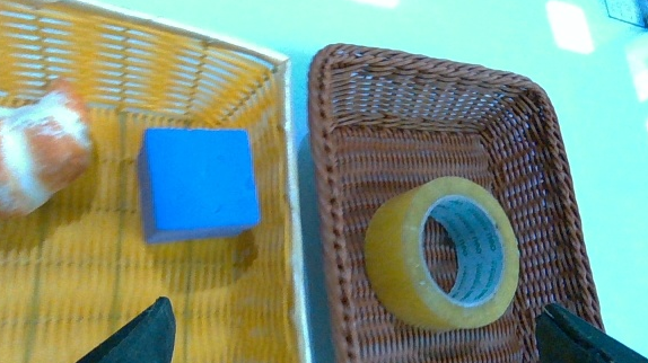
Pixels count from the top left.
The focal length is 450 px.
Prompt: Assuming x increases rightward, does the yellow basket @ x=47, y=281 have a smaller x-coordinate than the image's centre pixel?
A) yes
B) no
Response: A

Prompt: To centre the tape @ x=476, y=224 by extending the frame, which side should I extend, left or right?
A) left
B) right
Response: B

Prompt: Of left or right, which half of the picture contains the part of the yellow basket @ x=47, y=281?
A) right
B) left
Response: B

